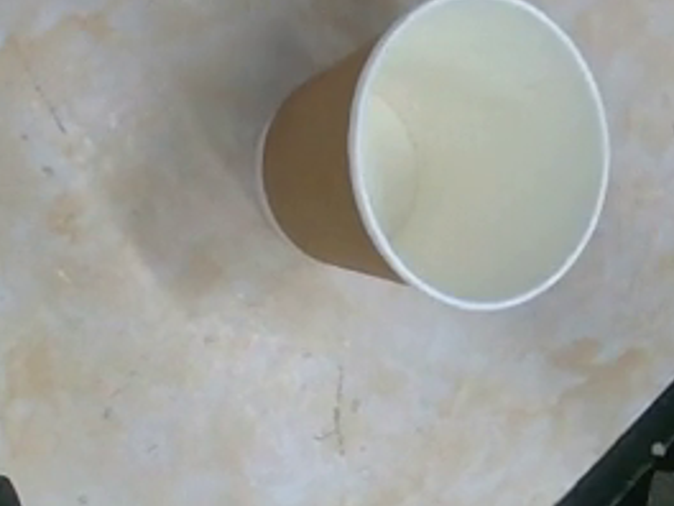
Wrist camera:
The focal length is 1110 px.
The distance between the lens and the point at column 246, row 336 is 37.7cm.
The depth at the point at column 483, row 14 is 32.7cm.
The Euclidean distance from the point at column 570, row 98 to the point at column 432, row 249 measures 7.0cm.
The distance of the point at column 483, row 14 from the point at column 44, row 123 is about 13.7cm.
The point at column 432, row 249 appears at a camera distance of 37.5cm.
The estimated depth of the point at column 136, row 83 from the camera is 35.9cm.
The distance from the camera to the point at column 570, row 98 is 33.6cm.
The estimated depth of the point at column 105, row 494 from the camera is 35.2cm.
